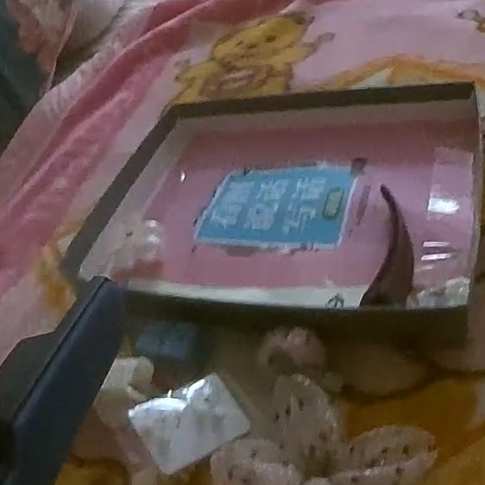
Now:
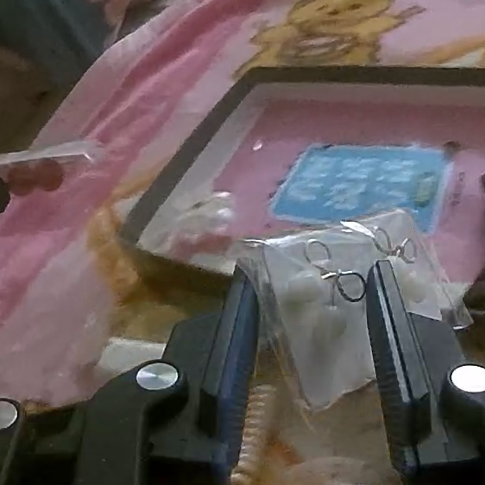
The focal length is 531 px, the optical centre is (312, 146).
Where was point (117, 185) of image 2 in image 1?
[60, 224]
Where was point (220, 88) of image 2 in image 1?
[146, 127]
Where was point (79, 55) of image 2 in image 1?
[16, 105]
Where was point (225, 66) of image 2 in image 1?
[152, 105]
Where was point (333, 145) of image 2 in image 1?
[251, 170]
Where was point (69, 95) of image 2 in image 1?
[10, 143]
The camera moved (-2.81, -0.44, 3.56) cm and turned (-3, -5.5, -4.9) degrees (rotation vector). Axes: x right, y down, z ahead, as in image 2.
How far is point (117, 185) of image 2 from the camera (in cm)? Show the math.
Same point in image 1: (60, 224)
Lens distortion: too large to triangulate
Depth ≈ 47.7 cm
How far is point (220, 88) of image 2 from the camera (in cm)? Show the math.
Same point in image 1: (146, 127)
Lens distortion: too large to triangulate
Depth ≈ 56.3 cm
